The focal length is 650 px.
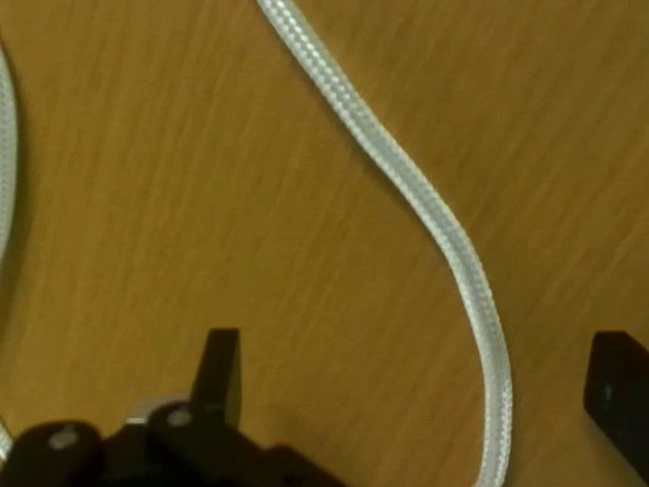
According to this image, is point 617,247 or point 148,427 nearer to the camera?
point 148,427

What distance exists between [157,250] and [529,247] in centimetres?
10.1

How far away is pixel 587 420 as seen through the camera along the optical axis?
0.17 metres

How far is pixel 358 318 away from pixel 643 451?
7.4 cm

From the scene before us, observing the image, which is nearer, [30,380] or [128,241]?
[128,241]

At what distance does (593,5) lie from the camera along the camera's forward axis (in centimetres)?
14.4

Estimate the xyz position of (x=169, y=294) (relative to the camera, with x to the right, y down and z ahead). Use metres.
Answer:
(-0.046, 0.015, 0.189)

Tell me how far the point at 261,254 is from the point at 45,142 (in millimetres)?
69

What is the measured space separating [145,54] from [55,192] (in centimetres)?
5.0

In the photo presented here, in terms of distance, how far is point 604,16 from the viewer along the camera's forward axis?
144 millimetres

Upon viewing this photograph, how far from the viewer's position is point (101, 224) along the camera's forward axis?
0.609 feet

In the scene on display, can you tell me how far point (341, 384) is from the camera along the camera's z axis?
18.7 cm

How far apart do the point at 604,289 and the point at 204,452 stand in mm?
109

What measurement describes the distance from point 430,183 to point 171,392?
0.10 metres

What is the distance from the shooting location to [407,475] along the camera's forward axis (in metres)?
0.19

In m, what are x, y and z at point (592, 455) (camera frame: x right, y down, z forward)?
(0.072, 0.058, 0.178)

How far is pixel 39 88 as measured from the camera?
175 mm

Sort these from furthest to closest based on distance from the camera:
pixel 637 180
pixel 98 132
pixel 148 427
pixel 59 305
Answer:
pixel 59 305 > pixel 98 132 > pixel 637 180 > pixel 148 427

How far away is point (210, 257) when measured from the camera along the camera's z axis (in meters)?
0.18

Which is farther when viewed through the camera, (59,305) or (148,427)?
(59,305)

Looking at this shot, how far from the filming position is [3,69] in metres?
0.17

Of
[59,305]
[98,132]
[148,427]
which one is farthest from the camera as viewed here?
[59,305]

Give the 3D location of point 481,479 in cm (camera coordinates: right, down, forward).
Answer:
(4.4, 6.7, 18.5)
